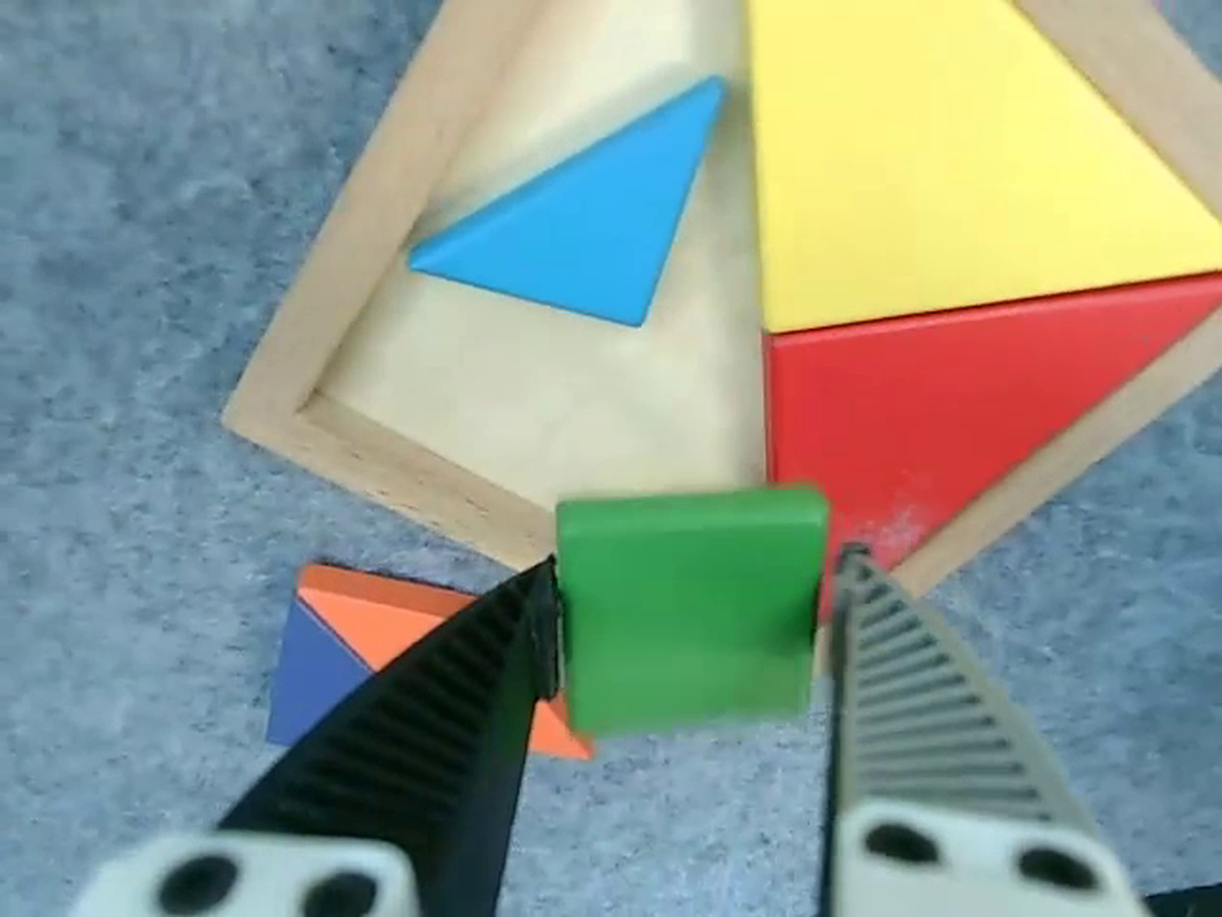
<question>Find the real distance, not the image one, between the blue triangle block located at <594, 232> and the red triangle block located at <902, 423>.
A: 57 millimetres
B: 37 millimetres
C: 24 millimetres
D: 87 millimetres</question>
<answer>A</answer>
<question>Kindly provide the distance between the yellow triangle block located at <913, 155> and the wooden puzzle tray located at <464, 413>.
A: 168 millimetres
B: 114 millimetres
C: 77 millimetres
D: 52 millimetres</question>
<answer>C</answer>
